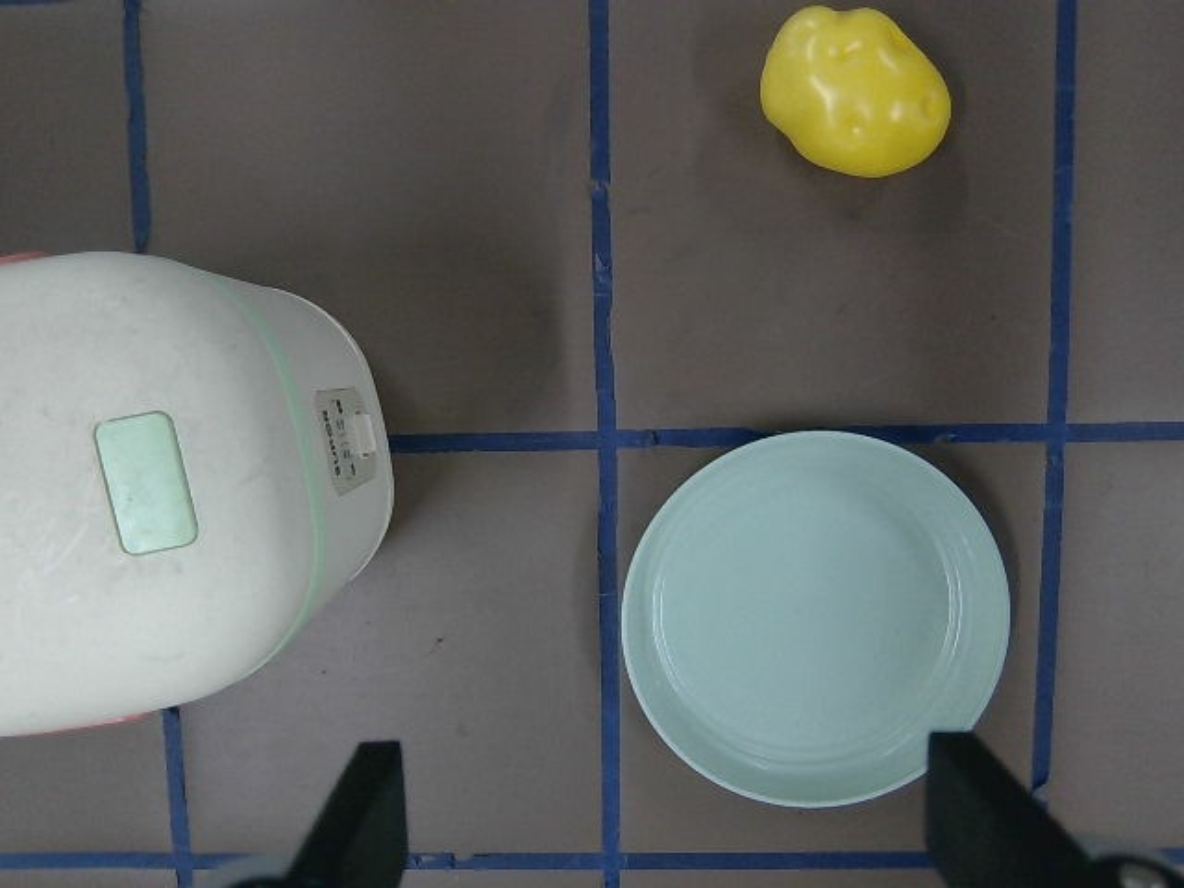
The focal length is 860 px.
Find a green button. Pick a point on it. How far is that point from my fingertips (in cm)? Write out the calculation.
Where the fingertips would meet: pixel (661, 759), depth ≈ 16.0 cm
Green button: pixel (145, 480), depth ≈ 28.1 cm
Ahead = object depth − fingertip depth = 28.1 − 16.0 = 12.1 cm
Right of the fingertips ≈ -16.2 cm
Down from the fingertips ≈ -4.6 cm
Distance = √(ahead² + right² + down²) = √(12.1² + (-16.2)² + (-4.6)²) = 20.7 cm
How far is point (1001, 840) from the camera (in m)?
0.120
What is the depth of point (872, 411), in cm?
46.1
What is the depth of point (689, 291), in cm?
45.6
